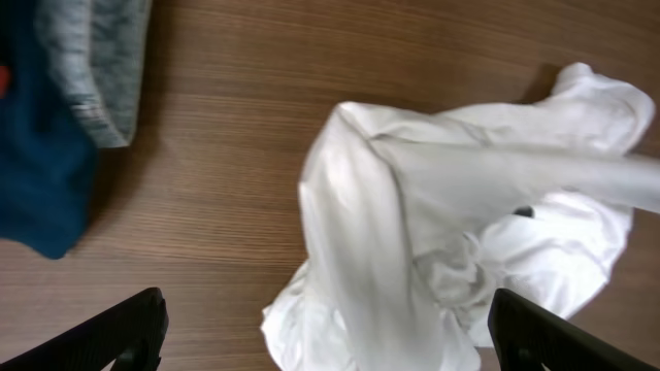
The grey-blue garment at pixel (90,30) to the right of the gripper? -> no
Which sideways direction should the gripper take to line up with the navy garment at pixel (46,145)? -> left
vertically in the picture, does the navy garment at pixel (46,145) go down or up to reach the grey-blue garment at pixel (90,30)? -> up
